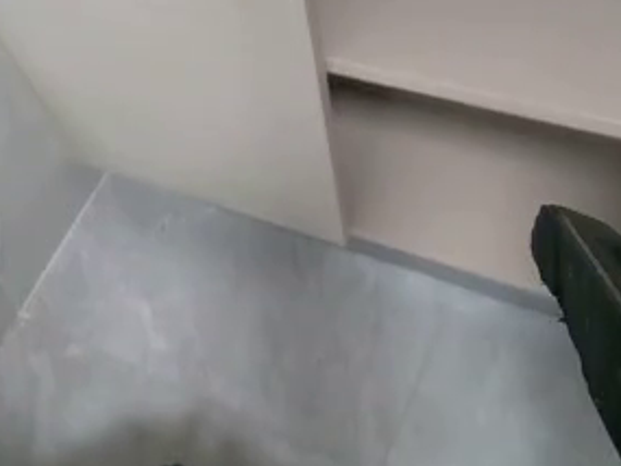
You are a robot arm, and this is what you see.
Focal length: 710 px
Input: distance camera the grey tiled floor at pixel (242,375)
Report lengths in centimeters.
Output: About 93.9 centimeters from the camera.
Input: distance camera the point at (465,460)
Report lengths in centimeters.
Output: About 85.8 centimeters from the camera.
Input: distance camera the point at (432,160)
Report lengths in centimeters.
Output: About 85.4 centimeters from the camera.
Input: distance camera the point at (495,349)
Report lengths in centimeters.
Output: About 91.2 centimeters from the camera.
